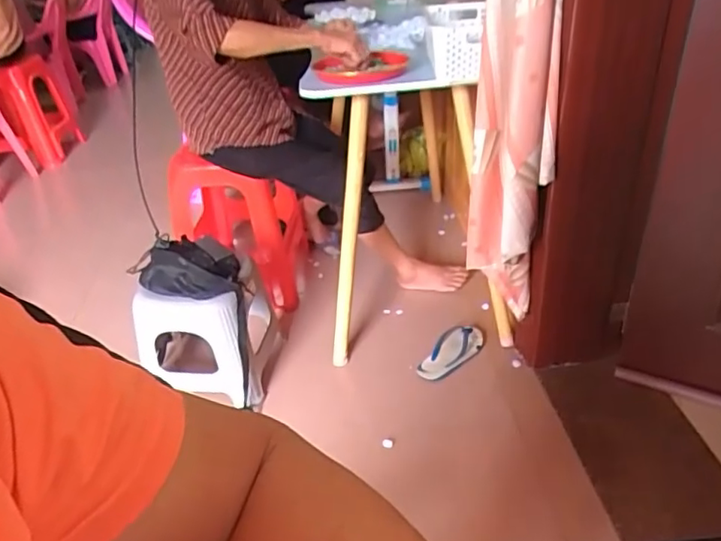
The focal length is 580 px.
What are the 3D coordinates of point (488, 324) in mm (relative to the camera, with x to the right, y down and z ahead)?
(371, 156, 1683)

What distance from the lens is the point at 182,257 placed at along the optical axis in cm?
131.5

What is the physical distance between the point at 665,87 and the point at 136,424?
1.224m

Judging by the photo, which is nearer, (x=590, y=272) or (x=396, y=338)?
(x=590, y=272)

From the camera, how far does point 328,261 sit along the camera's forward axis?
210.1 cm

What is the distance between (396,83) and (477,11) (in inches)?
11.54

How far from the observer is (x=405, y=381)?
155.1 cm

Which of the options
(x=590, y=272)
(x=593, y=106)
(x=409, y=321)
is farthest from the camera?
(x=409, y=321)

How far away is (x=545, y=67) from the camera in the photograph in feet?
3.600

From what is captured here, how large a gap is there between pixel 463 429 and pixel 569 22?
3.091 feet

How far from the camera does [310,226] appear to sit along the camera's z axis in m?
2.047

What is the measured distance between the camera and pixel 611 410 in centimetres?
136.2

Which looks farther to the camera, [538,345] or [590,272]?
[538,345]

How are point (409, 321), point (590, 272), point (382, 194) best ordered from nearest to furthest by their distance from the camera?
point (590, 272) → point (409, 321) → point (382, 194)

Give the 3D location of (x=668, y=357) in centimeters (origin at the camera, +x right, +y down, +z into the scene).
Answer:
(75.1, 21.2, 141.8)

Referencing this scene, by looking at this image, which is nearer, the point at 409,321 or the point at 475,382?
the point at 475,382

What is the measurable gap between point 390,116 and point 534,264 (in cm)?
117.7

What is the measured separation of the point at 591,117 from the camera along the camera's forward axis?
1.188 m

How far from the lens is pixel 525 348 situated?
1608mm

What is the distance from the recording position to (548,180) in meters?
1.214

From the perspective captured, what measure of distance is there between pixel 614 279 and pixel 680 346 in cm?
21.5

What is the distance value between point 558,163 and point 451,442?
709mm

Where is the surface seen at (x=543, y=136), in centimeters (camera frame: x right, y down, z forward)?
(37.2, -27.3, 118.3)
